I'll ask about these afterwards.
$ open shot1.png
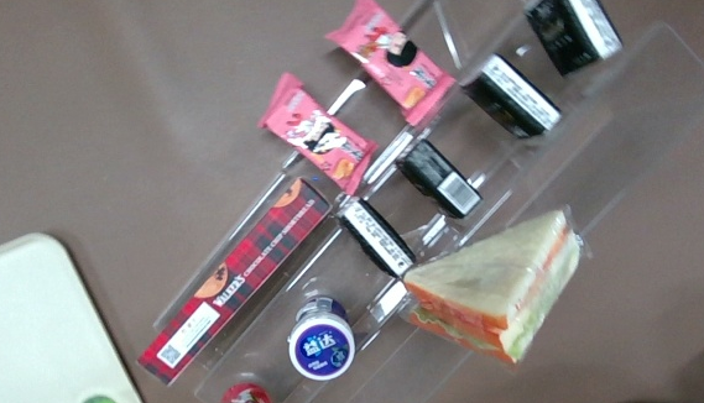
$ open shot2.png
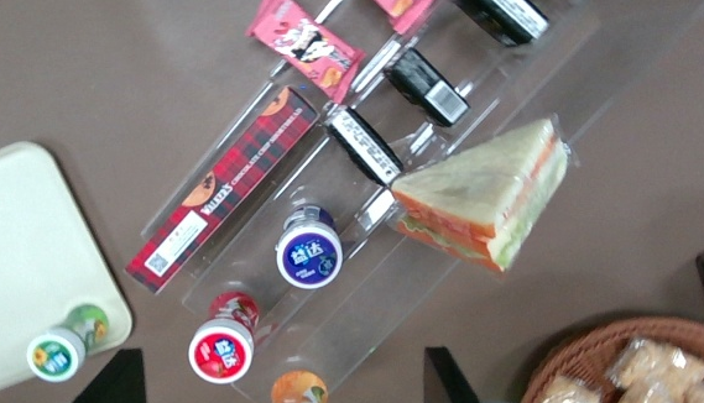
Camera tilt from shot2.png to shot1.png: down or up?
Up.
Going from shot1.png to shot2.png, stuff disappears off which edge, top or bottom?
Top.
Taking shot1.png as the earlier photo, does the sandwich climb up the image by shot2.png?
Yes.
